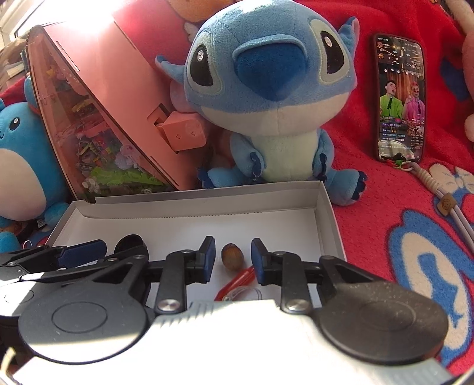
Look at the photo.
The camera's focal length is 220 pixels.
The brown acorn-like nut measures 1.7 centimetres across.
Along the camera's viewing axis, the phone is 17.1 centimetres out.
From where the picture was taken, the brown acorn-like nut is about 16.3 centimetres away.
